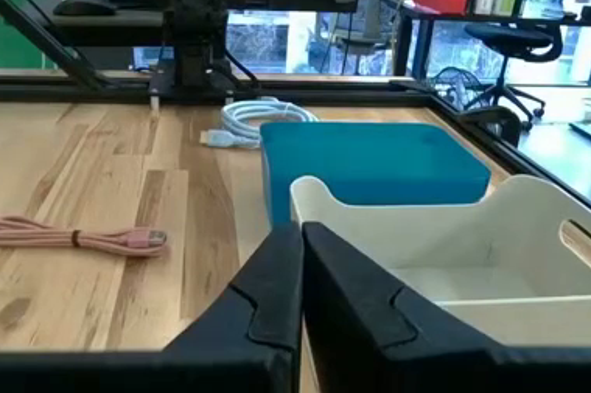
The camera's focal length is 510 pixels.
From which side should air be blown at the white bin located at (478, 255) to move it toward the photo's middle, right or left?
Right
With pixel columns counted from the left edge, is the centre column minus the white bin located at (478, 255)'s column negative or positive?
Negative
